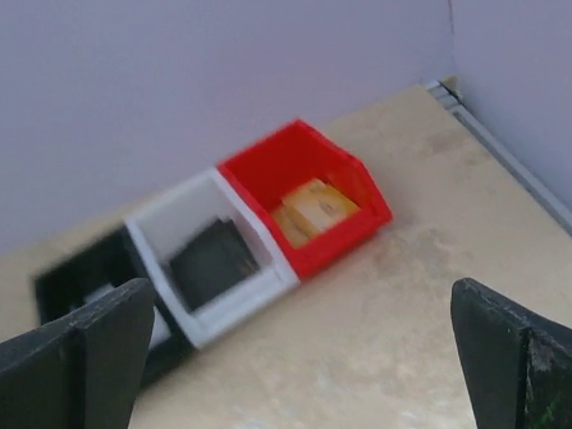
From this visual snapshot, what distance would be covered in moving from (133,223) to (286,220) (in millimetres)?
175

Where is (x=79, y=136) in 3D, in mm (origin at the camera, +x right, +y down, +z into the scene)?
(-278, -105, 691)

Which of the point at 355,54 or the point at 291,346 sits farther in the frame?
the point at 355,54

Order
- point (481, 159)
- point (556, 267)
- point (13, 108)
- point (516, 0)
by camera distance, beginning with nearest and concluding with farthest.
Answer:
point (556, 267)
point (516, 0)
point (481, 159)
point (13, 108)

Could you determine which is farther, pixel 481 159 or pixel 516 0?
pixel 481 159

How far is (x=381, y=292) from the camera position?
495 mm

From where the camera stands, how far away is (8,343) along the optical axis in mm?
96

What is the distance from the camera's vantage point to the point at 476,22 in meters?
0.601

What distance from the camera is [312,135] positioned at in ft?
1.936

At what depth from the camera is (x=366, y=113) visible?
2.385 feet

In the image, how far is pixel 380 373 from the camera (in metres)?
0.435

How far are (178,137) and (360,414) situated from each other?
1.527 feet

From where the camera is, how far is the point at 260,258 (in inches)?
22.12

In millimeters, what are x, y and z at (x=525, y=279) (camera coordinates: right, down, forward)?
(222, 61, 454)

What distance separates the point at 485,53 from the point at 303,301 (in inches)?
14.72

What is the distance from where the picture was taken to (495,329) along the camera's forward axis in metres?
0.114

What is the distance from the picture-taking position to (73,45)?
2.035ft

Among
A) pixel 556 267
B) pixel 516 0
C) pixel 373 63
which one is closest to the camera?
pixel 556 267

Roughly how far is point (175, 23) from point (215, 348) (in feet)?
1.291

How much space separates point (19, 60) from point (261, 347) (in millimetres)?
450

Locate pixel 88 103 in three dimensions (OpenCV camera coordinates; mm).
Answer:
(-256, -144, 666)

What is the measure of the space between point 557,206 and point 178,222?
0.425m

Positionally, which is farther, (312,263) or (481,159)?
(481,159)
